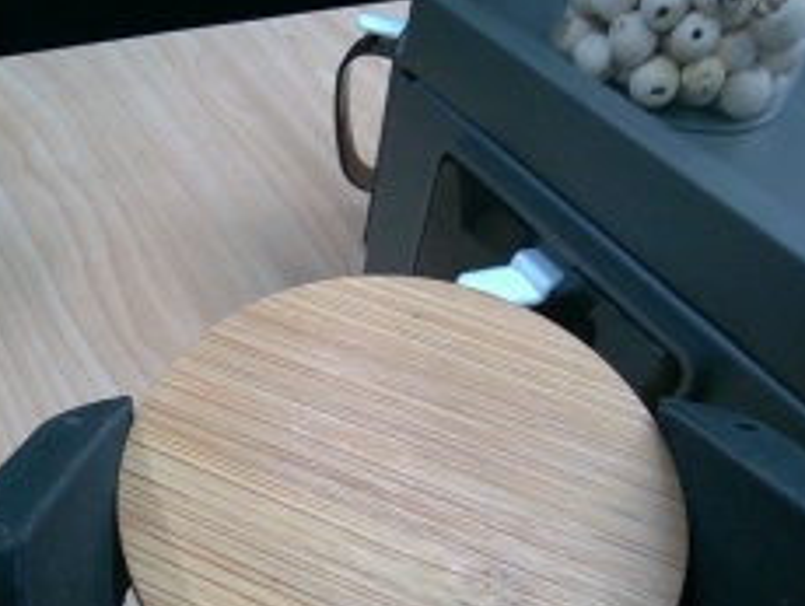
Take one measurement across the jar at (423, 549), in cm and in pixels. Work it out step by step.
Real span ≈ 6.3 cm
Edges: (124, 549), (687, 549)
Apparent span = 687 - 124 = 563 px
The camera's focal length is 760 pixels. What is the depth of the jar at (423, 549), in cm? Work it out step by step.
Distance from the camera = focal length × real span / apparent span = 760 × 6.3 / 563 = 8.5 cm
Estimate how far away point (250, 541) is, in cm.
8.4
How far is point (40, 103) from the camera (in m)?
0.417
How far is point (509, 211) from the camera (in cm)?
17.2
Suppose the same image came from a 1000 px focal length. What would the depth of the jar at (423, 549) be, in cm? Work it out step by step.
Distance from the camera = focal length × real span / apparent span = 1000 × 6.3 / 563 = 11.2 cm
